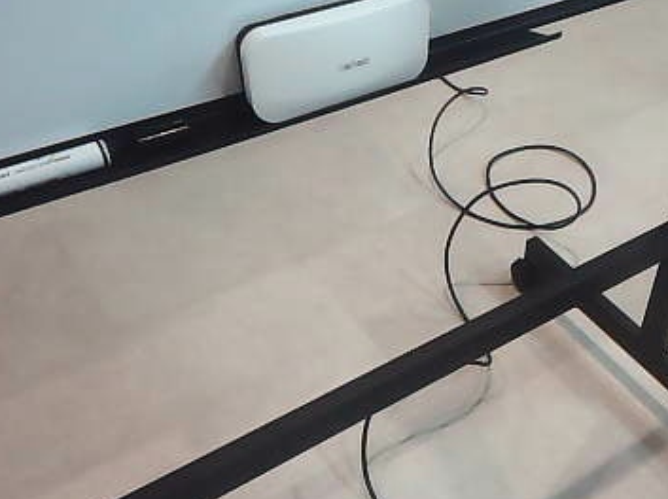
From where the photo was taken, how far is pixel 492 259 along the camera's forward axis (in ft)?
4.68

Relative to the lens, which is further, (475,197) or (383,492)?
(475,197)

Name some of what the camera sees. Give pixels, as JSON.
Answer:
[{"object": "thin black cable", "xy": [481, 205]}]

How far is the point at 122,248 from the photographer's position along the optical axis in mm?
1500

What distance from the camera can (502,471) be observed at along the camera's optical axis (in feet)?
3.70

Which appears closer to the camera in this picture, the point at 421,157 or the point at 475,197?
the point at 475,197

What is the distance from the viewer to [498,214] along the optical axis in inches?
59.48

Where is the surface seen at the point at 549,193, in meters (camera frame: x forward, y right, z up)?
(1.549, 0.397, 0.103)

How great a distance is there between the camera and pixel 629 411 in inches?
46.58

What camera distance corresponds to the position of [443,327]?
1.32 m

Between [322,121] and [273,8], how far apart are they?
4.014ft

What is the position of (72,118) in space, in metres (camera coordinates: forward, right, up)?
(0.514, -0.147, 0.075)

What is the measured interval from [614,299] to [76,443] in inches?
32.30

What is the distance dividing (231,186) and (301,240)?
20.6cm

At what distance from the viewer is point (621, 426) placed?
1.17m

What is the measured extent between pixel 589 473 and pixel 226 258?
0.69 m

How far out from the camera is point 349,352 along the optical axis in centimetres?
130.0

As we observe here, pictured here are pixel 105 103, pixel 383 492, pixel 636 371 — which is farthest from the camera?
pixel 636 371
